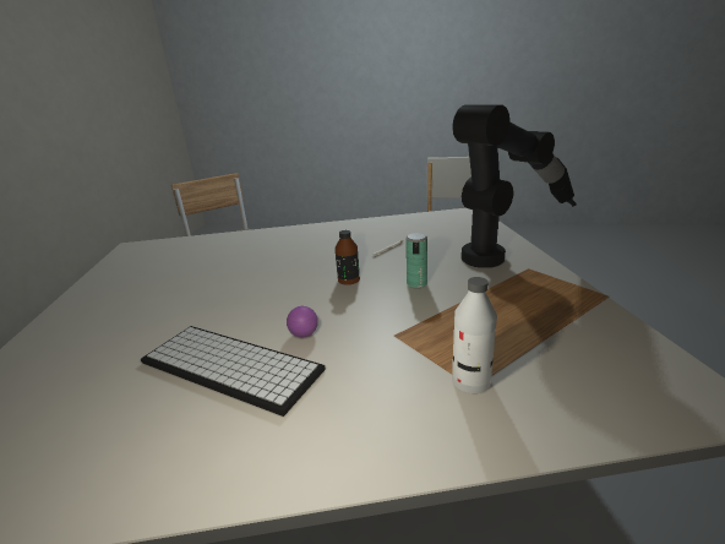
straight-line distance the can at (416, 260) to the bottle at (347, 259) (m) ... 0.18
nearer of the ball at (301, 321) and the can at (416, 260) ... ball
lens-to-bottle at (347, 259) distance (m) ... 1.05
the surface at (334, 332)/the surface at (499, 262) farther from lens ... surface at (499, 262)
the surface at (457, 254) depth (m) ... 1.22
